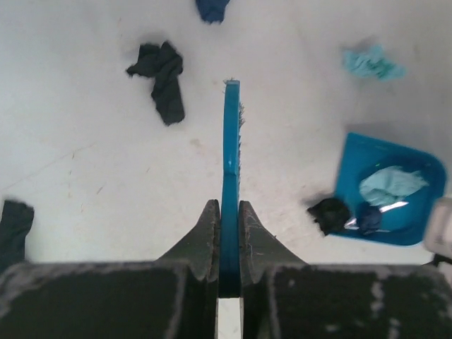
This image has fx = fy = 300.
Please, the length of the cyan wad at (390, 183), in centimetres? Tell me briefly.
Best guess, 6.8 centimeters.
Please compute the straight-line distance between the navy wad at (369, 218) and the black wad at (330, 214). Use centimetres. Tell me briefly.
roughly 4.9 centimeters
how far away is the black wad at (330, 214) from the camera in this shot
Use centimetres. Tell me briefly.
Around 36.6 centimeters.
